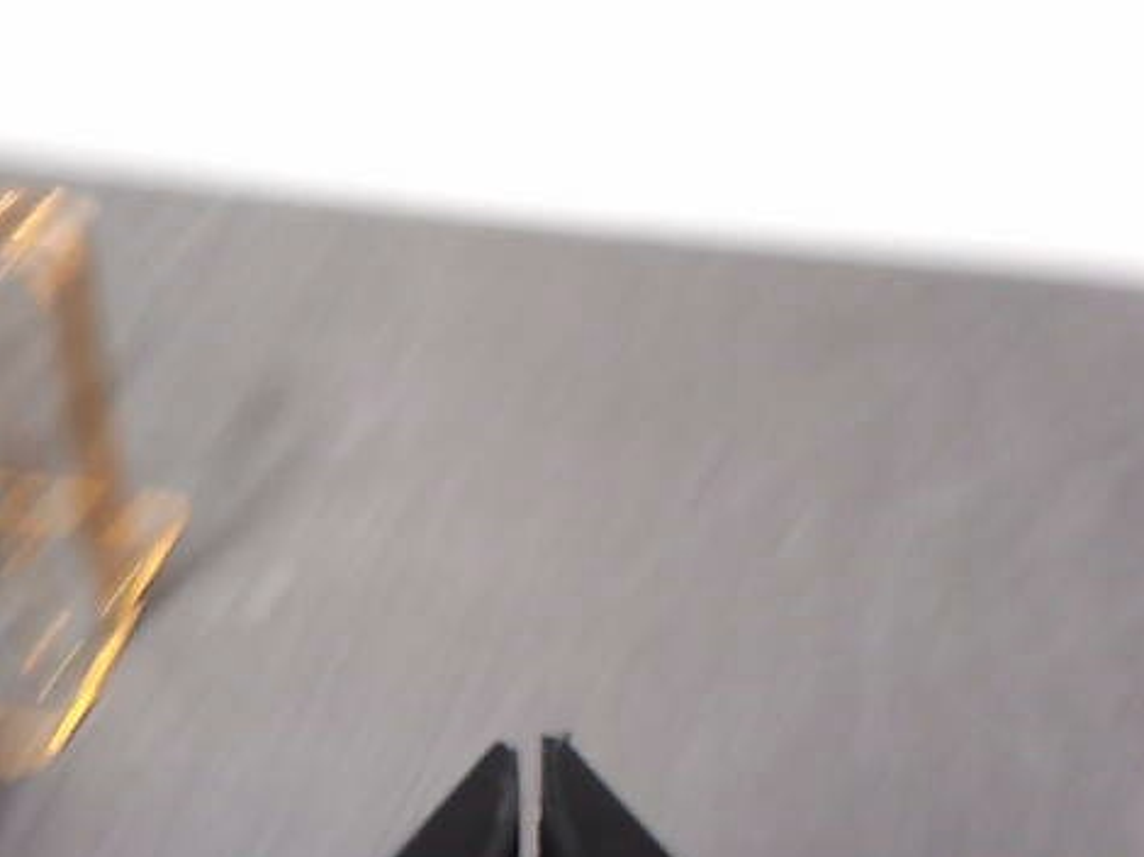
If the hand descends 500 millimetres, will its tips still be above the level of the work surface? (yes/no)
No.
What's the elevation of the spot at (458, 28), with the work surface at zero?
38 millimetres.
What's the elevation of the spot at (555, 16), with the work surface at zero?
43 millimetres.
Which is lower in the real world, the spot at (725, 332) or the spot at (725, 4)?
The spot at (725, 332).
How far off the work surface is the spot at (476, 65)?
19 millimetres.
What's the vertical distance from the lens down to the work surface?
334 millimetres.
